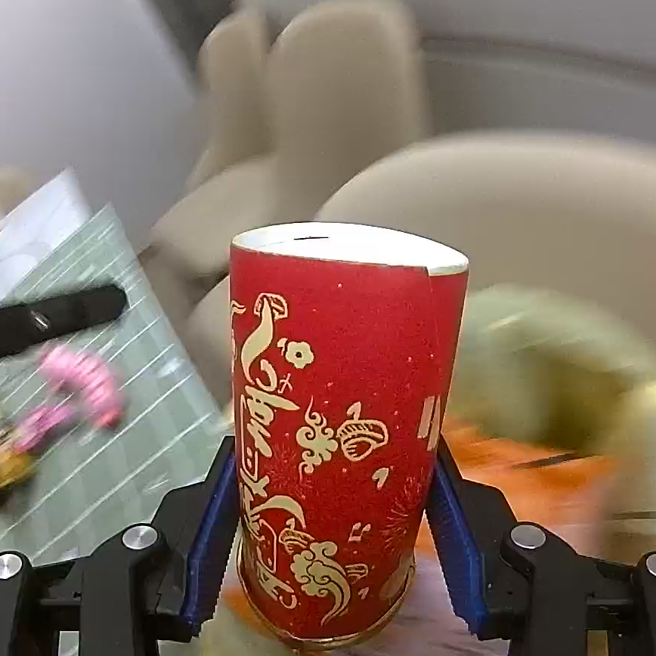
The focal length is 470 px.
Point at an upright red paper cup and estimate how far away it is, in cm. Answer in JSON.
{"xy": [339, 422], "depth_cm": 8.1}
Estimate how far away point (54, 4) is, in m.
1.34
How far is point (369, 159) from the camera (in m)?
0.77
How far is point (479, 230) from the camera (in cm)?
22.8
